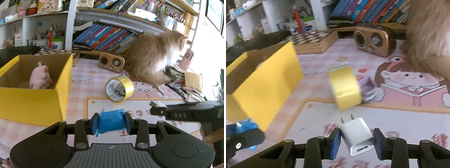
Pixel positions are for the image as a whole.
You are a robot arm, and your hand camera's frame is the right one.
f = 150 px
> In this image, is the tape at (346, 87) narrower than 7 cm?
Yep
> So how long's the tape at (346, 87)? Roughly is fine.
About 7 cm
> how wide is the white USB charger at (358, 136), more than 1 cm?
Yep
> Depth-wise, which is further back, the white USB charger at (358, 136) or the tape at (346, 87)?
The tape
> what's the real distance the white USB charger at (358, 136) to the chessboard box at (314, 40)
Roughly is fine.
About 48 cm
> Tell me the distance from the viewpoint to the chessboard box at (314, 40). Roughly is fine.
About 51 cm
